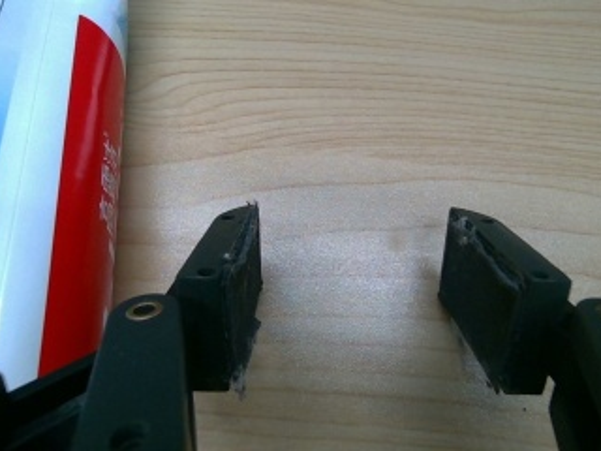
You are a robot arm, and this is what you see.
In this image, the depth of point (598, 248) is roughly 113 mm.
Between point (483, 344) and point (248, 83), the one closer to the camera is point (483, 344).
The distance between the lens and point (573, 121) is 133 mm.
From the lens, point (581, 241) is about 114 mm away.
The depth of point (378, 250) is 115 mm.
